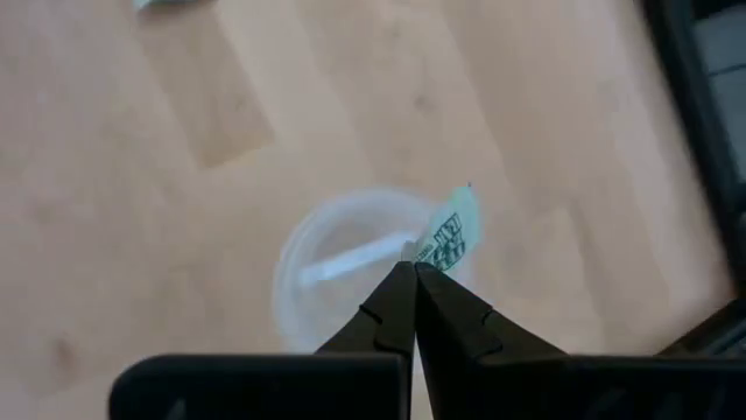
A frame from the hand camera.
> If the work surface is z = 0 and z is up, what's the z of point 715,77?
15 millimetres
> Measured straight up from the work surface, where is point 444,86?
0 millimetres
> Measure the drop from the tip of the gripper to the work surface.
138 millimetres
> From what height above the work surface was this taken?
241 millimetres
